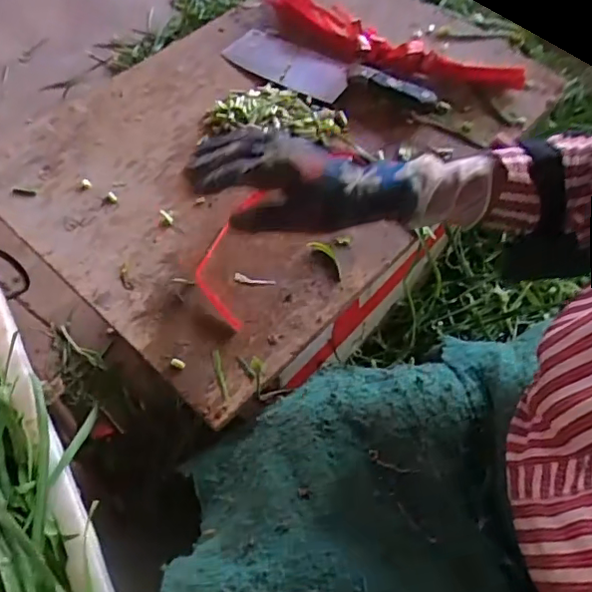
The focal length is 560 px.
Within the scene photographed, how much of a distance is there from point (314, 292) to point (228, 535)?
0.756ft

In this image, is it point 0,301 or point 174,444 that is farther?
point 174,444

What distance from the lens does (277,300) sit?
529mm

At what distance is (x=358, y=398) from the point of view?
1.533 feet

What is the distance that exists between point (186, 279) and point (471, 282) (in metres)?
0.453

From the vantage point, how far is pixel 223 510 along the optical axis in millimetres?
434

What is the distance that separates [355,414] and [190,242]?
9.51 inches

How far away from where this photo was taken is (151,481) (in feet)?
2.516

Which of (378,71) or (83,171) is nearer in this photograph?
(83,171)

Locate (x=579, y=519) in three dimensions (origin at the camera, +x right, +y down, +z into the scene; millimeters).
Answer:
(162, 128, 318)

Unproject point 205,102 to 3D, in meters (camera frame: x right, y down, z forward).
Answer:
(-0.110, -0.237, 0.680)

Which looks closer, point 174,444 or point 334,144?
point 334,144

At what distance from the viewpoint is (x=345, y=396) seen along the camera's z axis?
469 millimetres

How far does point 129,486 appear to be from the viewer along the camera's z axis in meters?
0.782

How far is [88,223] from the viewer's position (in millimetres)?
575

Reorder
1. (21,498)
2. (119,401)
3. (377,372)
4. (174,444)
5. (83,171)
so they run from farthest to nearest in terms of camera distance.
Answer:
(119,401) > (174,444) > (83,171) > (377,372) > (21,498)

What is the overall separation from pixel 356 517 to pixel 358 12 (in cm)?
70.1

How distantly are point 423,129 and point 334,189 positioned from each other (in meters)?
0.293

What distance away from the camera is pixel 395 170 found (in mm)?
437

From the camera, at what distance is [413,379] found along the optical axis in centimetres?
48.7

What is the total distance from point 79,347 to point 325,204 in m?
0.621

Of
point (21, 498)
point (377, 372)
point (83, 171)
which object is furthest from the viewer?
point (83, 171)

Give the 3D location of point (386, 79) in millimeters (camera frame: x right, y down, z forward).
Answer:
(108, -260, 667)
